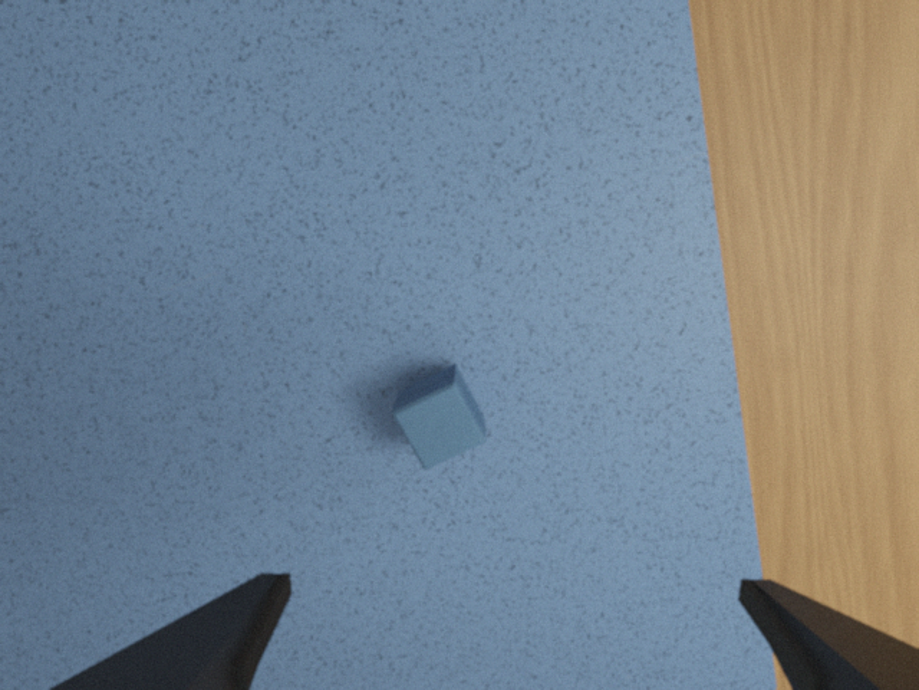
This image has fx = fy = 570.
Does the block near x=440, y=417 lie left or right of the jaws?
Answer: Left.
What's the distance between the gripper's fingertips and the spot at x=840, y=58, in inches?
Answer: Approximately 9.1in.
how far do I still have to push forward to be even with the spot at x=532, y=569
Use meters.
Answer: Approximately 0.133m.
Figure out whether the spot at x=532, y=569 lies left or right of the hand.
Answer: Right.
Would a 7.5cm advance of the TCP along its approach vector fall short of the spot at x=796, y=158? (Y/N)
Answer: Y.
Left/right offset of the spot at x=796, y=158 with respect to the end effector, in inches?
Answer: 4.7in right.
